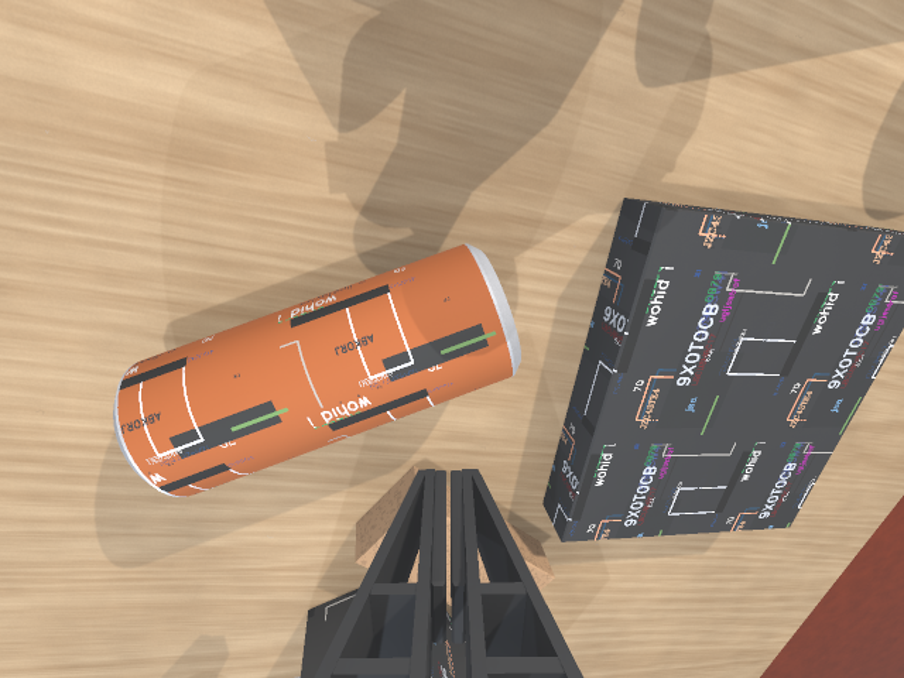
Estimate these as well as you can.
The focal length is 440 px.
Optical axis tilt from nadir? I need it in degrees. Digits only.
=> 27
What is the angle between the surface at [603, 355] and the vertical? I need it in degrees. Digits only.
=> 0
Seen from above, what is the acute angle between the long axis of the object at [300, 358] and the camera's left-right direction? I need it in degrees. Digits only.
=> 18
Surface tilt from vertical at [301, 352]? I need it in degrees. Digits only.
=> 47
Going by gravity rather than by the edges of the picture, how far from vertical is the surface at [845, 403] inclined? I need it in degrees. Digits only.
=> 90
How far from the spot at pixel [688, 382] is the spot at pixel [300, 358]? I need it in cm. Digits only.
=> 16.6
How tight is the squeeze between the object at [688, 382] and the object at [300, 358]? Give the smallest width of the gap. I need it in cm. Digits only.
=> 4.6
